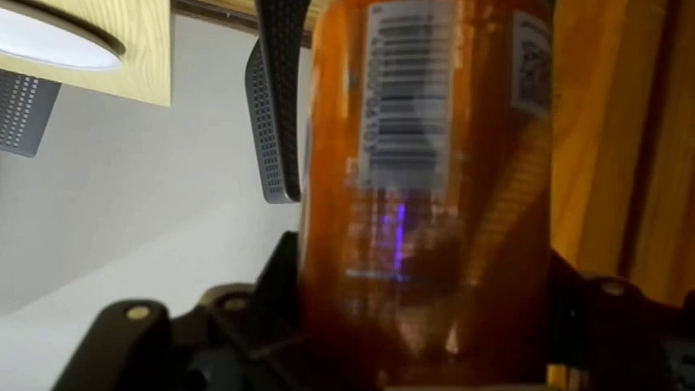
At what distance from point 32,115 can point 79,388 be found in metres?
1.37

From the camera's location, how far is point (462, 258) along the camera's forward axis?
4.64 inches

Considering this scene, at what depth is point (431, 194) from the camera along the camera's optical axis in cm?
11.9

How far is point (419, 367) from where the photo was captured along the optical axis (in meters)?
0.12

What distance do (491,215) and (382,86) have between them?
0.110 ft

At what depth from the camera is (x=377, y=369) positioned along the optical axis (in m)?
0.12

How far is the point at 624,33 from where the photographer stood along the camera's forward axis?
1.124ft

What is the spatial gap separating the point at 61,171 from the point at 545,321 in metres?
2.60

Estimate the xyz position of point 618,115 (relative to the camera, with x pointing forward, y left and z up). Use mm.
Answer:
(345, -148, 44)

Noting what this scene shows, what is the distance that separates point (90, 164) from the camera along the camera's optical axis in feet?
8.01

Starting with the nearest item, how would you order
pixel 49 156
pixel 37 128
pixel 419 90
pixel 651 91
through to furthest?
pixel 419 90 < pixel 651 91 < pixel 37 128 < pixel 49 156

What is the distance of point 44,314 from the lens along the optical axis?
2416mm

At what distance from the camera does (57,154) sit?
7.870 feet

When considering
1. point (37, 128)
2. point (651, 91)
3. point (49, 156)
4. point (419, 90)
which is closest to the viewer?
point (419, 90)

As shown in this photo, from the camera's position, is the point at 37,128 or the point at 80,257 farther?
the point at 80,257

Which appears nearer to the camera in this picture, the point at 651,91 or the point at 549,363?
the point at 549,363

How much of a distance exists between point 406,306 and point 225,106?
257.4 cm

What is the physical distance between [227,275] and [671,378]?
2630 millimetres

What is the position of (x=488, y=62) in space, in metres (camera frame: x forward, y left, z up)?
(0.122, -0.028, 0.026)

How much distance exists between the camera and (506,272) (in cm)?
12.1

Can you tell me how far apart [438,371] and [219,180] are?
2557mm

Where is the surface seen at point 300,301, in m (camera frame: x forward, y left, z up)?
(0.130, 0.010, -0.023)
